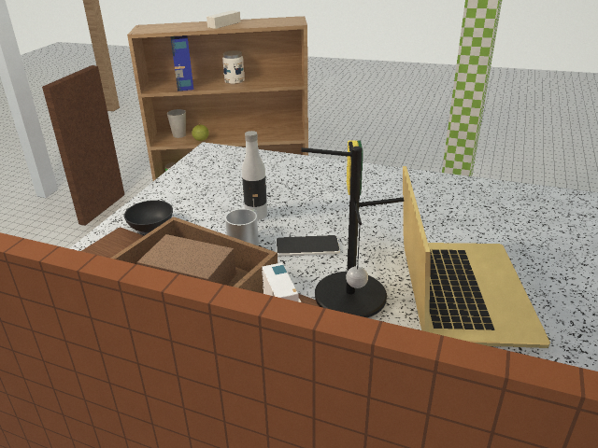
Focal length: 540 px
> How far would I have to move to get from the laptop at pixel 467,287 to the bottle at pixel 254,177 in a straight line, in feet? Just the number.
1.8
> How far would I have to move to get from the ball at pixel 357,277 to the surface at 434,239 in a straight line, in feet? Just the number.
1.4
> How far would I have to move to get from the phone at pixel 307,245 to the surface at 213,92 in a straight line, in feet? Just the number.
4.0
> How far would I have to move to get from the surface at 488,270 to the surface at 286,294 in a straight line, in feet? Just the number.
1.8
